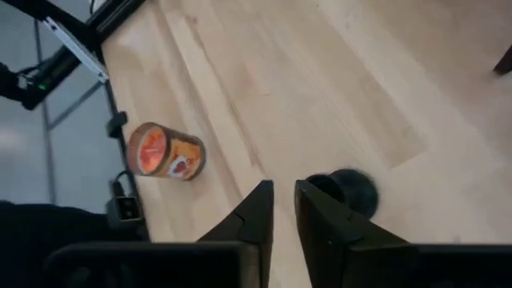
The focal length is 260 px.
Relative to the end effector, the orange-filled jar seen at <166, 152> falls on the left.
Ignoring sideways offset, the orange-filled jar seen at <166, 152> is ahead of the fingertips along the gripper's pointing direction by 0.224 metres.
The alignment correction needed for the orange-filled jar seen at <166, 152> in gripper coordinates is 0.134 metres to the left and 0.074 metres down.
